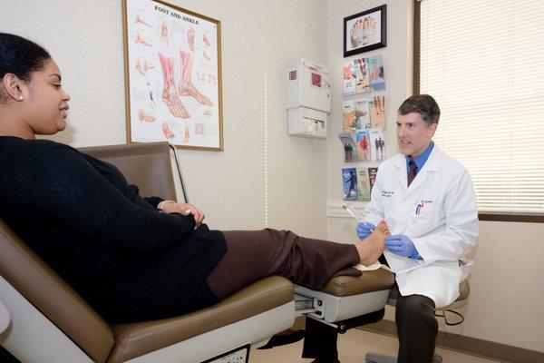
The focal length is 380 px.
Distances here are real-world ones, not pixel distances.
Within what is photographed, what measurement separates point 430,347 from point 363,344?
1.03m

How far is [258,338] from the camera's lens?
116 centimetres

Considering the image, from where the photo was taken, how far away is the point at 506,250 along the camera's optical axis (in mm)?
2107

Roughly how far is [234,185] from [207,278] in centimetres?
108

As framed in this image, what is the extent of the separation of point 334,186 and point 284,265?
158cm

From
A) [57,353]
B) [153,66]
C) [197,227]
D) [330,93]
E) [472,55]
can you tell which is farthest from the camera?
[330,93]

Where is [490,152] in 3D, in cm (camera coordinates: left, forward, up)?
(-126, 221, 17)

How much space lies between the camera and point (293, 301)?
1.23 meters

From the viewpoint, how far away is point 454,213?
5.26 feet

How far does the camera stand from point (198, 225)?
124cm

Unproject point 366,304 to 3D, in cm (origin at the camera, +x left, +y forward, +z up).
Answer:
(-34, 139, -45)

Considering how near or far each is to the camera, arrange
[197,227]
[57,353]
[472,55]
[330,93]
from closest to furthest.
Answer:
[57,353] → [197,227] → [472,55] → [330,93]

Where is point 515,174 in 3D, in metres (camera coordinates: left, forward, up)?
(-1.35, 2.13, 0.04)

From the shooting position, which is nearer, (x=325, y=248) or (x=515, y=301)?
(x=325, y=248)

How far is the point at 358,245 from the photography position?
59.5 inches

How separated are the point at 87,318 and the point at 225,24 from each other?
171 cm

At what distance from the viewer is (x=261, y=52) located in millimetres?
2305

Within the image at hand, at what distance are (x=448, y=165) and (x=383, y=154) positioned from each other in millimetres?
829

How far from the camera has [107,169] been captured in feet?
3.52

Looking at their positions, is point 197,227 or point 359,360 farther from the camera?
point 359,360

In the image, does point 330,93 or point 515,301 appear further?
point 330,93

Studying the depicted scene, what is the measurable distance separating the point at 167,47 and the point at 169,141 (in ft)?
1.45

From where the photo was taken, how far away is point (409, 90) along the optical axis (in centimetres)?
246
